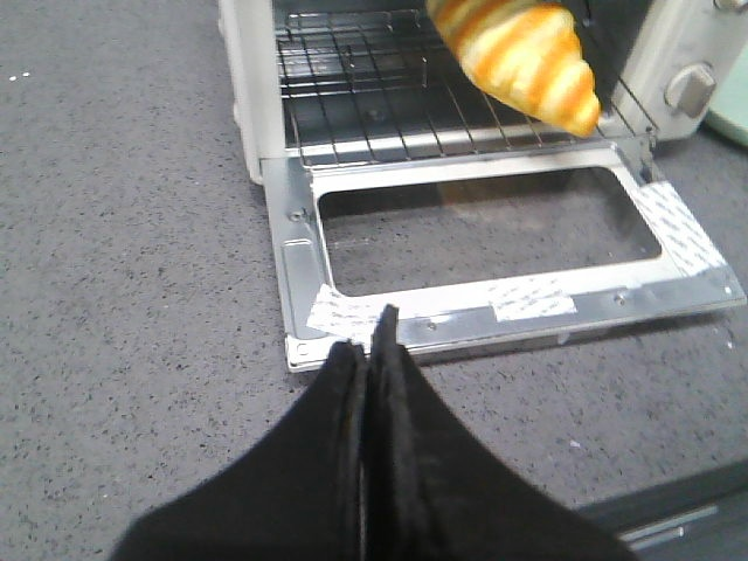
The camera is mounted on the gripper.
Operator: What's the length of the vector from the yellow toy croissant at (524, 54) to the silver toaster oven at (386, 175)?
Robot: roughly 11.9 cm
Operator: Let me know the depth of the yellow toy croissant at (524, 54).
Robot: roughly 37.0 cm
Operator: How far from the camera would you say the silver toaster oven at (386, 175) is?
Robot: roughly 40.3 cm
